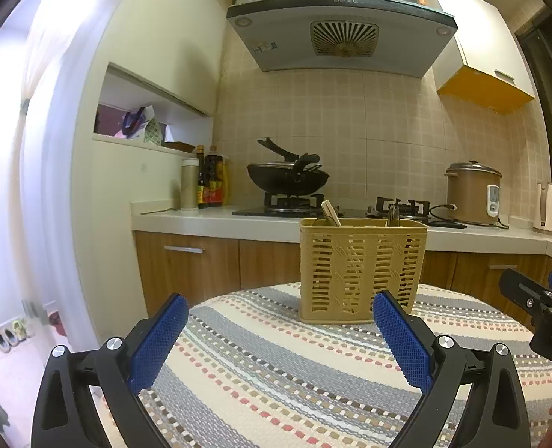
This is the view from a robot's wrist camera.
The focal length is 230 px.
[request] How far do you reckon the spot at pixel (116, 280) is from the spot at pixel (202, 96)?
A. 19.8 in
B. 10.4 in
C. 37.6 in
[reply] C. 37.6 in
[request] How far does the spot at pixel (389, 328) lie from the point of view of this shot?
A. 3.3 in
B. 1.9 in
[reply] A. 3.3 in
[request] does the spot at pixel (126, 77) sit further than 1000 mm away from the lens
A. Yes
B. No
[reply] B. No
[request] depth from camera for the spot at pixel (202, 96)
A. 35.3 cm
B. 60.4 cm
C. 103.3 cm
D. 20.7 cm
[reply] C. 103.3 cm
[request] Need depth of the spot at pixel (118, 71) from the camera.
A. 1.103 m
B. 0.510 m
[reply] B. 0.510 m
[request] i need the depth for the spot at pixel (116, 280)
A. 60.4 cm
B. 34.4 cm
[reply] A. 60.4 cm
